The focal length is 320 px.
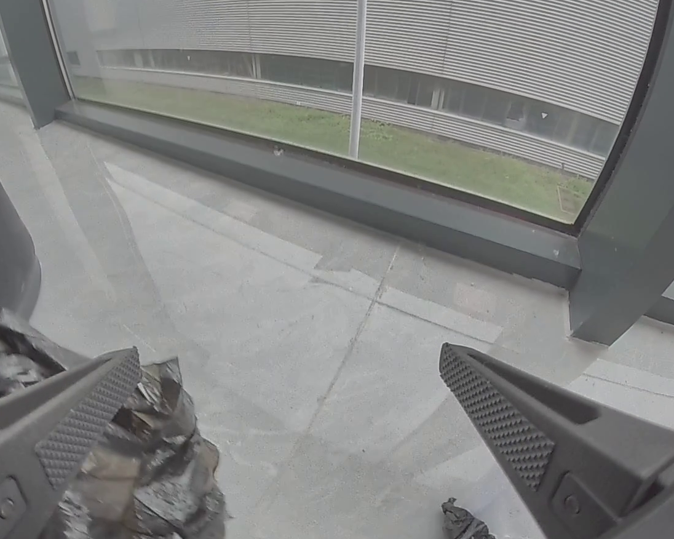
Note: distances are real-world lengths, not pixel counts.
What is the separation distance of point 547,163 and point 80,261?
70.3 cm

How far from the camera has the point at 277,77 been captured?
1.503ft

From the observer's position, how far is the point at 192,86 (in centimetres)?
53.1

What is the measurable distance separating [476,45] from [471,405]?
41.6 centimetres

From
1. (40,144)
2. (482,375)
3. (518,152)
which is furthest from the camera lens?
(40,144)

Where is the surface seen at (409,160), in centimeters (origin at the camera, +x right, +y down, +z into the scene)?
(11.8, -16.4, 47.9)

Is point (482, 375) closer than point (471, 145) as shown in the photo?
Yes

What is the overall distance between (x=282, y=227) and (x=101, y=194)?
1.228 feet

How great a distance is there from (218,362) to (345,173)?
1.104ft

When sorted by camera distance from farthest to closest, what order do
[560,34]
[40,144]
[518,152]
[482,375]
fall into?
[40,144], [518,152], [560,34], [482,375]

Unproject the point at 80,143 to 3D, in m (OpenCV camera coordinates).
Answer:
(-0.672, -0.302, 0.620)

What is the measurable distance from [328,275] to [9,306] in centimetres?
42.4

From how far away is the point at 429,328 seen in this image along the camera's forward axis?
388 millimetres

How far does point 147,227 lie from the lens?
45.6cm

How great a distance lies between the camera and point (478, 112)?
389mm

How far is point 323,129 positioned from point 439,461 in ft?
1.577

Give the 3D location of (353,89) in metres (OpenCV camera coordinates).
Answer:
(0.032, -0.266, 0.431)

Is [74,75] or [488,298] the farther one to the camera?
[74,75]

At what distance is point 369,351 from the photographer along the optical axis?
0.367m

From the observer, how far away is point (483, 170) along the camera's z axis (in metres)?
0.443

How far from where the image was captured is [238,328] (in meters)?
0.370

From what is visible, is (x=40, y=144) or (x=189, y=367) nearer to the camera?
(x=189, y=367)

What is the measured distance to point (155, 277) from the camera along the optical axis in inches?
15.77
